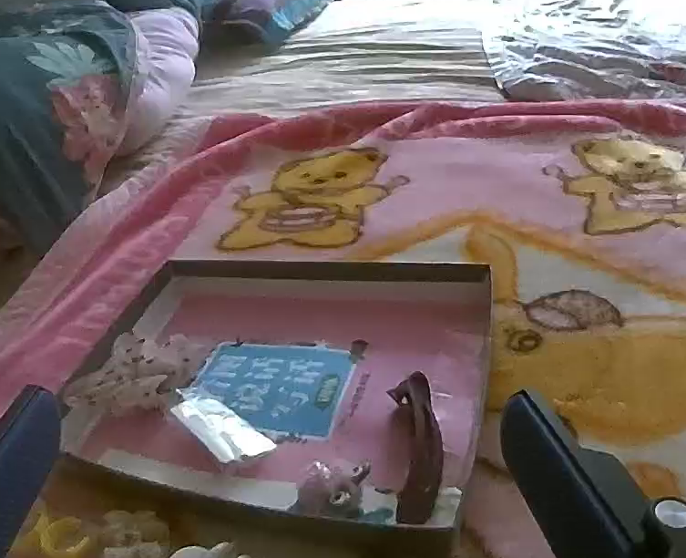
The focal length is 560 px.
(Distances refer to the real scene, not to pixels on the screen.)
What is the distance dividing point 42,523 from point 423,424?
0.858 feet

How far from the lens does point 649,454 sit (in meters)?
0.31

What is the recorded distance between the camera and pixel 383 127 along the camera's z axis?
726mm

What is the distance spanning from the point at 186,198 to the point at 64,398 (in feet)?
1.22

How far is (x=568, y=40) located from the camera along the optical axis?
0.95m

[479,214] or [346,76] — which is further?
[346,76]

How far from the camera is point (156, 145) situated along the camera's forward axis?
88.9 centimetres

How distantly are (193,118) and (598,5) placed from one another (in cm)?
100.7

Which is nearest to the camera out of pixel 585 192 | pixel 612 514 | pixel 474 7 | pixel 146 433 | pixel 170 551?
pixel 612 514

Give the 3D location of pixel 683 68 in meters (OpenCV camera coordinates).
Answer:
(0.553, -0.316, 0.723)

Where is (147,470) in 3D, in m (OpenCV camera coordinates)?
(-0.136, 0.139, 0.364)

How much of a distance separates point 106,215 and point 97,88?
0.17 m

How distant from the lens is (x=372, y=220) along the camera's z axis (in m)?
0.57

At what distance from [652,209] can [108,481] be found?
1.764 feet

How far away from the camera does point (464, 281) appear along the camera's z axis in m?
0.44

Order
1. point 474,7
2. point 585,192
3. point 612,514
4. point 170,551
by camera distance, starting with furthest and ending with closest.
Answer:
1. point 474,7
2. point 585,192
3. point 170,551
4. point 612,514

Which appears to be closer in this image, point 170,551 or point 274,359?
point 170,551

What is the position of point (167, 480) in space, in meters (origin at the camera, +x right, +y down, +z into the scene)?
(-0.118, 0.141, 0.355)

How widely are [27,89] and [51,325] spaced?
0.29 meters

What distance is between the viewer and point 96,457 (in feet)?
1.24

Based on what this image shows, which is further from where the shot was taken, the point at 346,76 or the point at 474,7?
the point at 474,7

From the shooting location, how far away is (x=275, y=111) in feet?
3.04

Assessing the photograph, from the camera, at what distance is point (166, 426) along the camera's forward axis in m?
0.40
